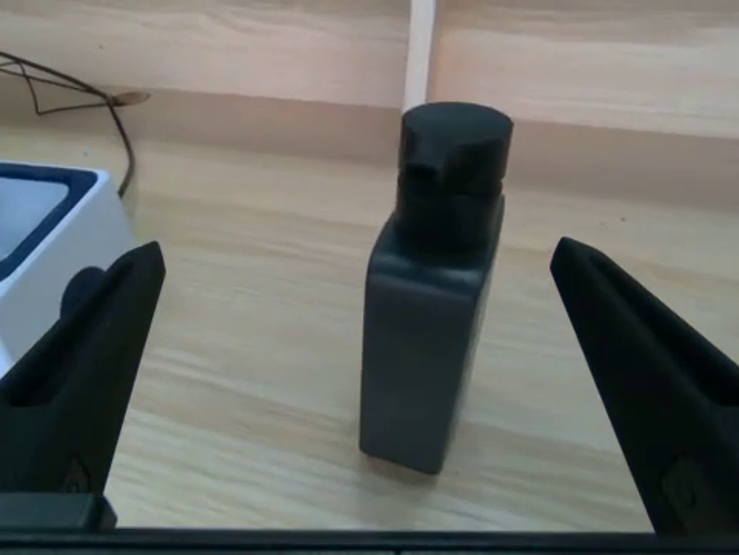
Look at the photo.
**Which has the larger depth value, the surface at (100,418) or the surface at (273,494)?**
surface at (273,494)

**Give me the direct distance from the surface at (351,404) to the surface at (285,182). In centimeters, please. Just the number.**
21.0

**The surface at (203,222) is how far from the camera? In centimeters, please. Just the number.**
34.3

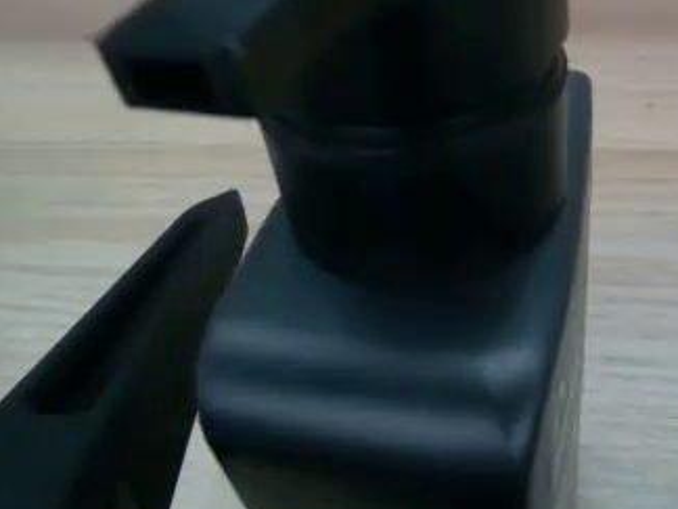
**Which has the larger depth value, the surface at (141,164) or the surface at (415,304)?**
surface at (141,164)

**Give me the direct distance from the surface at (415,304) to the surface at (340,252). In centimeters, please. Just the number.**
0.9

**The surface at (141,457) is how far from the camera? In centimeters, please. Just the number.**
8.7

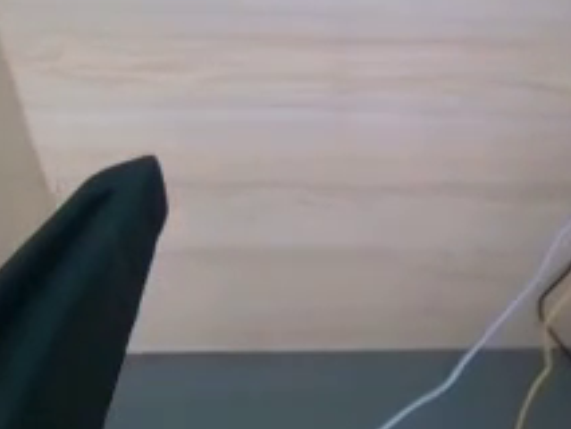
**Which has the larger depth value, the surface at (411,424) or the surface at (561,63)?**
surface at (411,424)

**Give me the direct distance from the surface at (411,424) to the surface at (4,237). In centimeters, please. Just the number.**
52.6

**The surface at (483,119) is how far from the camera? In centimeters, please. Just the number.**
89.3

